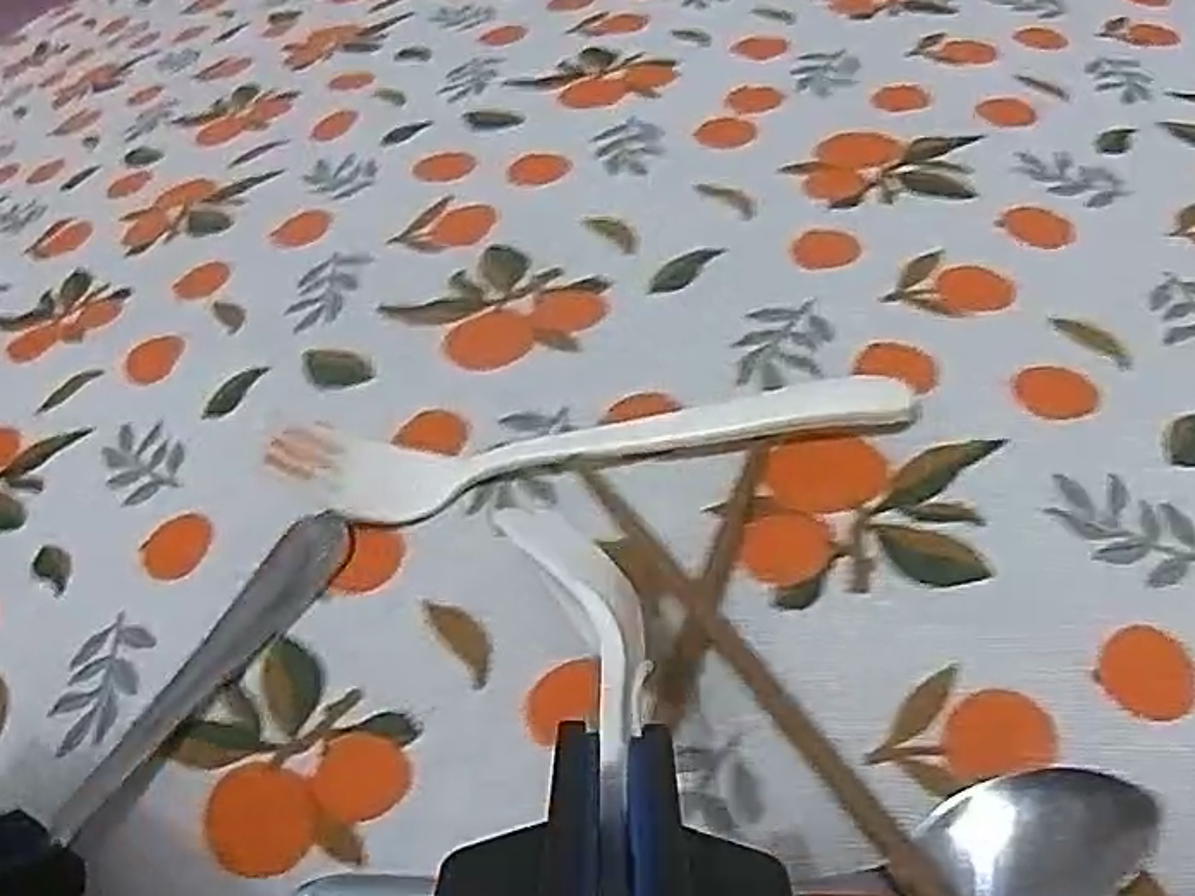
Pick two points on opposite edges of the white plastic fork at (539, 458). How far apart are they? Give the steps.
Physical size ≈ 14.5 cm
Edge pixels: (296, 480), (897, 426)
Size in pixels = sqrt((897 - 296)^2 + (480 - 426)^2) = 603 px
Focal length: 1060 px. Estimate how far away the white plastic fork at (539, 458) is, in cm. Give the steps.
Distance from the camera = focal length * physical size / size in pixels = 1060 * 14.5 / 603 = 25.5 cm
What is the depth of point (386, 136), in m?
0.370
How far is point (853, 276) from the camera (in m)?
0.272
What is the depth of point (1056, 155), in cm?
29.8
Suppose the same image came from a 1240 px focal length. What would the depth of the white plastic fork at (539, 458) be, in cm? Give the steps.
Distance from the camera = focal length * physical size / size in pixels = 1240 * 14.5 / 603 = 29.8 cm
